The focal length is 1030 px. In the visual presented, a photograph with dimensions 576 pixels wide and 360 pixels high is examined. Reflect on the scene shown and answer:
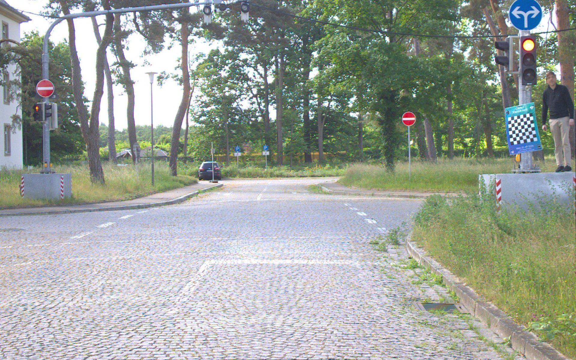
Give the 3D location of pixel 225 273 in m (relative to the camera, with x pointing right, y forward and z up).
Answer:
(-0.80, 13.41, -1.26)

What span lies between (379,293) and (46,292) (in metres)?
3.97

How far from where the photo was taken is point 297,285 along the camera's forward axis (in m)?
12.3

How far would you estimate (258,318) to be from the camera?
31.8 feet

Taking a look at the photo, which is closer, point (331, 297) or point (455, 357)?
point (455, 357)

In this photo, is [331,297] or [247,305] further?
[331,297]

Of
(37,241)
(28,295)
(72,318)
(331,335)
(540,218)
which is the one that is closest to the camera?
(331,335)

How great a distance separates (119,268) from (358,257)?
3665mm

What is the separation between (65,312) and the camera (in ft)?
34.1

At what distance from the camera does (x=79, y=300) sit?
36.9ft

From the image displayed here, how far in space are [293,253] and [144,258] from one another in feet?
7.64

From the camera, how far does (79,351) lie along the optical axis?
8029 millimetres

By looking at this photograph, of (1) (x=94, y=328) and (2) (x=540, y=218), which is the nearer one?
(1) (x=94, y=328)

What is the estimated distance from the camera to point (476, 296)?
439 inches

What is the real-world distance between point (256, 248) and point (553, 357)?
9.65 m

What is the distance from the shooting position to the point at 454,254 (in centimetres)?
1396

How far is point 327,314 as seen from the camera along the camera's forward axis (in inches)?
394

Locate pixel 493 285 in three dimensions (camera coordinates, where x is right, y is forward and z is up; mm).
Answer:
(2215, 10979, -1153)

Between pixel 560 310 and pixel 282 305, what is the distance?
2946mm

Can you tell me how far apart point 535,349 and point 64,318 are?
4.48 meters

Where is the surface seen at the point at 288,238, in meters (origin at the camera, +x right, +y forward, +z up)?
(0.04, 19.04, -1.13)

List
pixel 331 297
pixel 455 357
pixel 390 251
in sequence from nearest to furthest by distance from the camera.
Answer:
1. pixel 455 357
2. pixel 331 297
3. pixel 390 251

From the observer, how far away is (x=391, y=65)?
4482 centimetres
